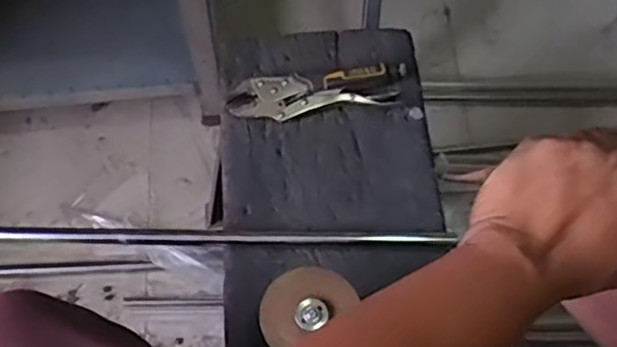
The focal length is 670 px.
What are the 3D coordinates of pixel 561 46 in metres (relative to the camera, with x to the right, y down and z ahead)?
(0.486, -0.243, 1.365)

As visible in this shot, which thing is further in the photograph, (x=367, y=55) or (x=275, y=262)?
(x=367, y=55)

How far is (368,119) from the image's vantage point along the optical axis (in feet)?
2.681

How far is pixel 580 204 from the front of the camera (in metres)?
0.421

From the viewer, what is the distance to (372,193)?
2.554ft

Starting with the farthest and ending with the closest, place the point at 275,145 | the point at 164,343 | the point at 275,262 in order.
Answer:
the point at 164,343, the point at 275,145, the point at 275,262

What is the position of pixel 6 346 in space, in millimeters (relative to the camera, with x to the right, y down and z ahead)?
(-253, 145, 528)

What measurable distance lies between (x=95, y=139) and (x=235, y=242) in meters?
0.624

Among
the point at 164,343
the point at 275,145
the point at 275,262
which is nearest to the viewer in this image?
the point at 275,262

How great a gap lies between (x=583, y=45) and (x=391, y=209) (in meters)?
0.768

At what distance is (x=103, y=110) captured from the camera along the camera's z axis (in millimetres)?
1263

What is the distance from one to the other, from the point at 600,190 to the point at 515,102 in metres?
0.910

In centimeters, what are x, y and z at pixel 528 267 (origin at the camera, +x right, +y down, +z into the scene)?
(12.9, 5.7, 40.6)

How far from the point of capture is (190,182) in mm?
1239

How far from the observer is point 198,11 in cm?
97.3

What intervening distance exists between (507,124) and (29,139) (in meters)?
0.906

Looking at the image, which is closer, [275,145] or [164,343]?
[275,145]

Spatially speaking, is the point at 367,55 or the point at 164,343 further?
the point at 164,343

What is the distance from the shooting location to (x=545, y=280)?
0.408 m

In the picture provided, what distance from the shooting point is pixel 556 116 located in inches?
50.76

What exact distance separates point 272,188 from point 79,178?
58.3cm

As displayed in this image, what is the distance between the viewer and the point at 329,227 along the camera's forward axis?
759 millimetres

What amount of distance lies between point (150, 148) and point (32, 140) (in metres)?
0.227
